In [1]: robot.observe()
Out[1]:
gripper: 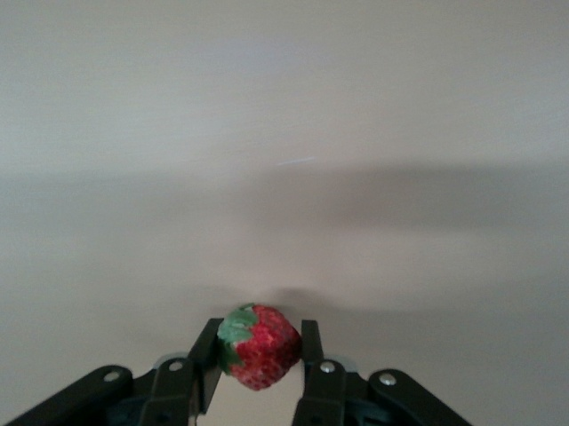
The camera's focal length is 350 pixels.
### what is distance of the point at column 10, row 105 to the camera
17.0 cm

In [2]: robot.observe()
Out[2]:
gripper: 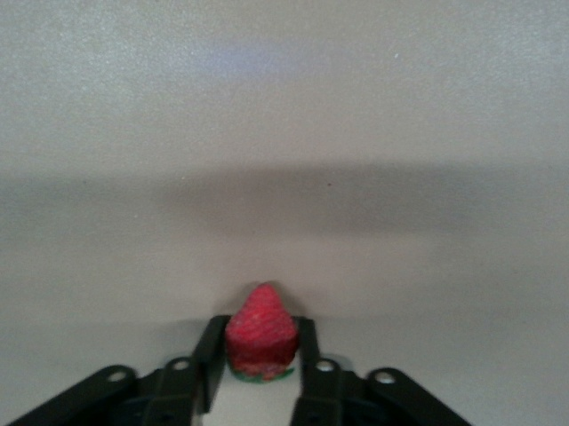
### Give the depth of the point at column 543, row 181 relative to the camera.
14.6 cm

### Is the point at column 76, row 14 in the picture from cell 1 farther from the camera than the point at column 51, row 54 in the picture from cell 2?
Yes

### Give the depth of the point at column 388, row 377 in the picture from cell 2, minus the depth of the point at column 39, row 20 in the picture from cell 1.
-5.2 cm

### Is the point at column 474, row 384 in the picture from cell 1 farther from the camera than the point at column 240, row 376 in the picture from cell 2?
Yes

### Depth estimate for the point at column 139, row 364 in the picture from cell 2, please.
16.1 cm

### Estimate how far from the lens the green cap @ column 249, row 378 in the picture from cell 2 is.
14.0 cm

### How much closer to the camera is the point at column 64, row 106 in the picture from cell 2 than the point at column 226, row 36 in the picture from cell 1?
2.1 cm

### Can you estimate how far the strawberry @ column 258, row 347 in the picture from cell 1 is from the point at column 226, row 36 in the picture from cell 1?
13.4 cm

